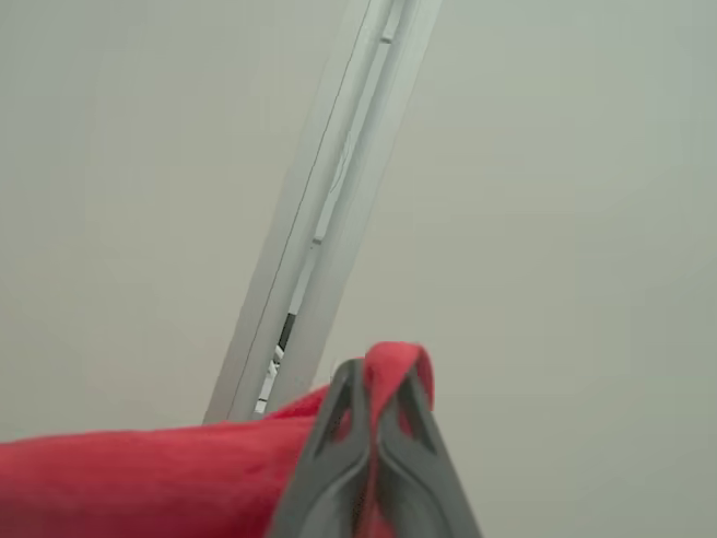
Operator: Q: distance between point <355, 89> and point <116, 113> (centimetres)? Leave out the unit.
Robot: 22.1
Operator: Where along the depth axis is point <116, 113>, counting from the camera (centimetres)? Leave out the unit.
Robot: 50.7
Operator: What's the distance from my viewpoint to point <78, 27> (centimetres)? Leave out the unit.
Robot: 52.2
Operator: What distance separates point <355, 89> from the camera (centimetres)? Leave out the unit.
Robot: 46.4
